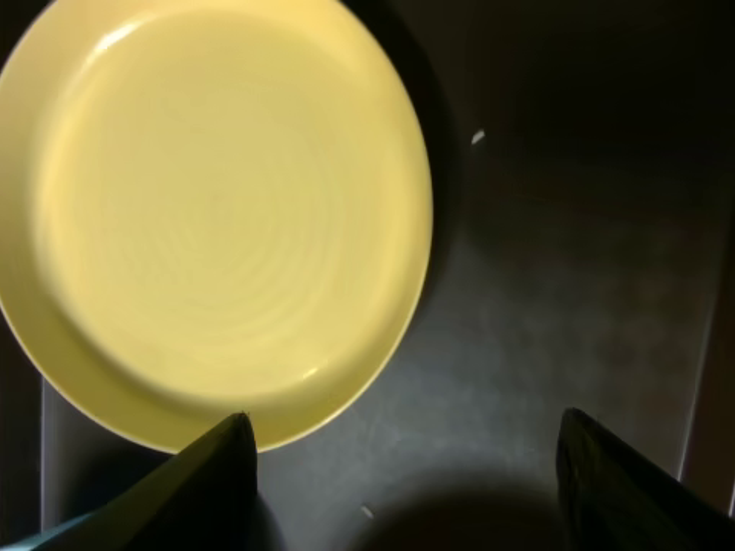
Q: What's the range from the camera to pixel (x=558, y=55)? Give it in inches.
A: 6.5in or so.
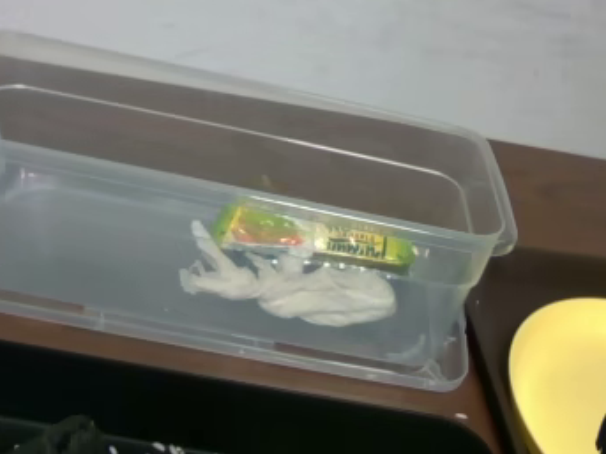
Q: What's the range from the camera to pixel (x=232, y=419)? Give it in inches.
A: 9.9in or so.
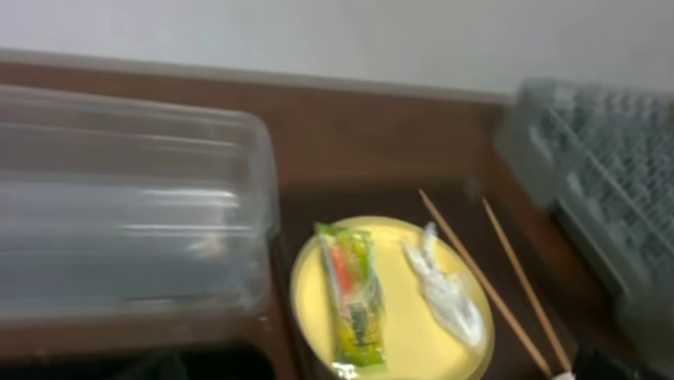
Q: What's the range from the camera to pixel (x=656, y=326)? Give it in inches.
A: 16.7in or so.
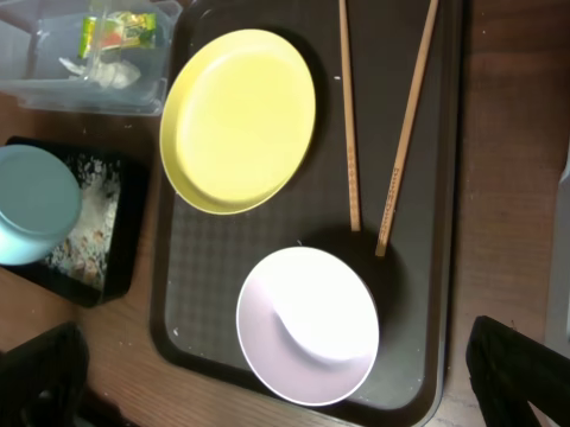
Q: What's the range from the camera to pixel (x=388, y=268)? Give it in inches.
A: 12.4in or so.
